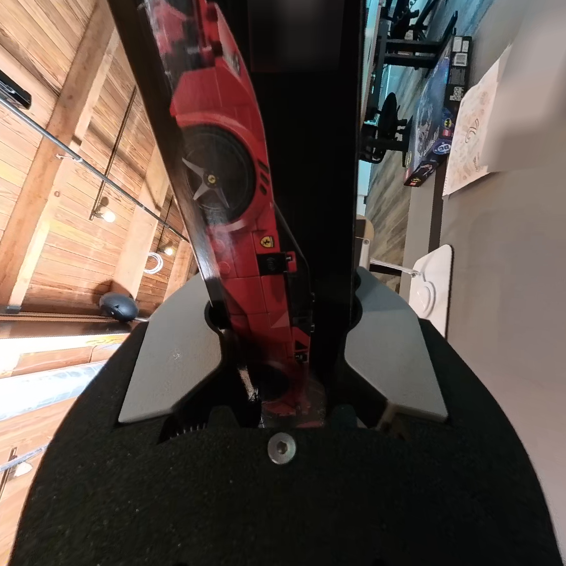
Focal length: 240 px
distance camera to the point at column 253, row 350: 9.4 cm.
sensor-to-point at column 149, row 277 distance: 378.7 cm.
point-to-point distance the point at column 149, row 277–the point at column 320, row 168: 429.8 cm.
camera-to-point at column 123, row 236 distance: 313.2 cm.
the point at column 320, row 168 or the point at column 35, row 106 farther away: The point at column 35, row 106.
